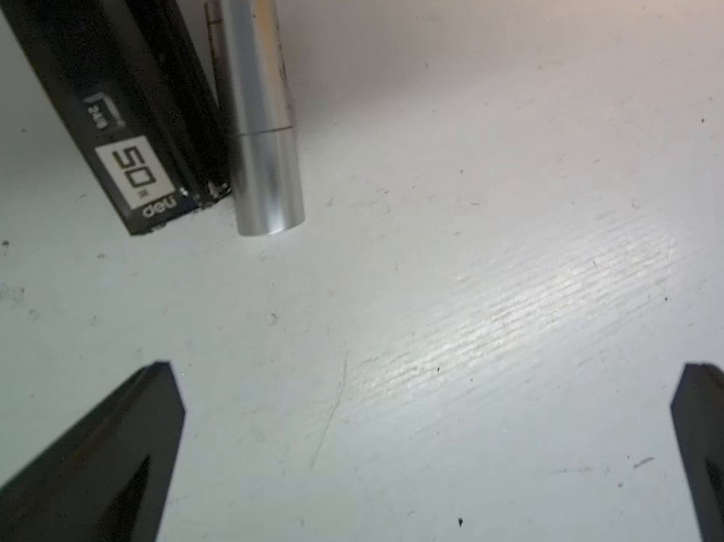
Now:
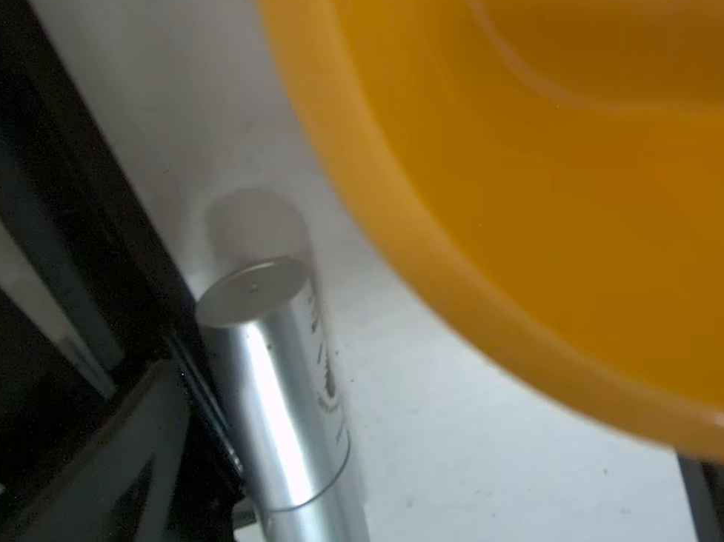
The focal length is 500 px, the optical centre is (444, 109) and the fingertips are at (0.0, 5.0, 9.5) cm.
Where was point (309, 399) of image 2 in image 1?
[272, 63]
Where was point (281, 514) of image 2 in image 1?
[249, 137]
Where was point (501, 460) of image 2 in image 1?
[393, 162]
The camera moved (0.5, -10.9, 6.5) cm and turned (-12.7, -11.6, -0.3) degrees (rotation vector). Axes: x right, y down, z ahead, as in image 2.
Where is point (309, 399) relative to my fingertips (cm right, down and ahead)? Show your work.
In image 1: (272, 63)
Lens distortion: small
Without the rotation = (272, 63) rotated by (12.7, 11.6, 0.3) degrees = (375, -49)
Shift in y = -49 − 399 = -448 px
Pixels from centre = -49 − 109 = -158 px
Depth = (focal length × move down − pixels from centre × move ahead) ÷ shift = (500 × (-10.9) − (-158) × 6.5) ÷ (-448) = (-5450 − (-1027)) ÷ (-448) = -4423 ÷ (-448) = 9.9 cm
Right of the camera ≈ -2.7 cm
Down from the camera ≈ 5.4 cm
Offset = (right, down, depth) − fingertips = (-2.7, 5.4, 9.9) − (0.0, 5.0, 9.5) = (-2.7, 0.4, 0.4) cm
Between the fingers? maybe
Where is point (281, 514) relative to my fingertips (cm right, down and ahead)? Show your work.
In image 1: (249, 137)
Lens distortion: small
Without the rotation = (249, 137) rotated by (12.7, 11.6, 0.3) degrees = (357, 26)
Shift in y = 26 − 514 = -488 px
Pixels from centre = 26 − 109 = -83 px
Depth = (focal length × move down − pixels from centre × move ahead) ÷ shift = (500 × (-10.9) − (-83) × 6.5) ÷ (-488) = (-5450 − (-539.5)) ÷ (-488) = -4910.5 ÷ (-488) = 10.1 cm
Right of the camera ≈ -3.3 cm
Down from the camera ≈ 7.7 cm
Offset = (right, down, depth) − fingertips = (-3.3, 7.7, 10.1) − (0.0, 5.0, 9.5) = (-3.3, 2.7, 0.6) cm
Between the fingers? no
